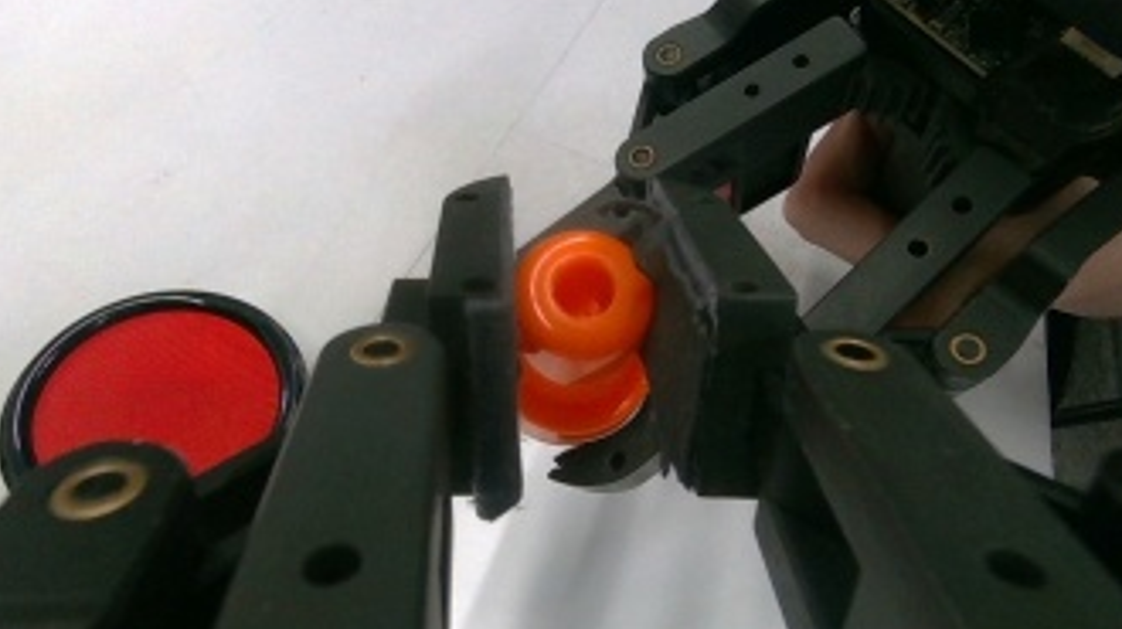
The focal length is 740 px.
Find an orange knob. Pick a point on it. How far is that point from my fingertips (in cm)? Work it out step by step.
Where the fingertips would meet: at (559, 281), depth ≈ 10.8 cm
Orange knob: at (583, 287), depth ≈ 10.7 cm
Ahead = object depth - fingertip depth = 10.7 - 10.8 = -0.1 cm
Right of the fingertips ≈ 0.3 cm
Down from the fingertips ≈ 0.1 cm
Distance = √(ahead² + right² + down²) = √((-0.1)² + 0.3² + 0.1²) = 0.3 cm
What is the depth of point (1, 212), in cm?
21.6
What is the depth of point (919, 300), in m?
0.123
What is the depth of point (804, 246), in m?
0.258
